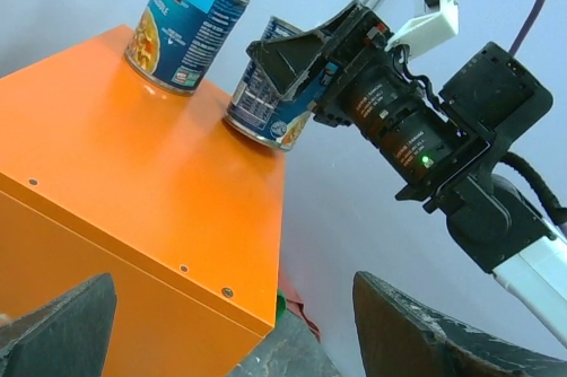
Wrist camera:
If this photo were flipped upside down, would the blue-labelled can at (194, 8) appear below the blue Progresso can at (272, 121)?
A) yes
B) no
A
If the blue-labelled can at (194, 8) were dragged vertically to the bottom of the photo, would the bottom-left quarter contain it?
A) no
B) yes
B
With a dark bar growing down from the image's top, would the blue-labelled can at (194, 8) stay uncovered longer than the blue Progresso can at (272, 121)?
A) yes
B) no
B
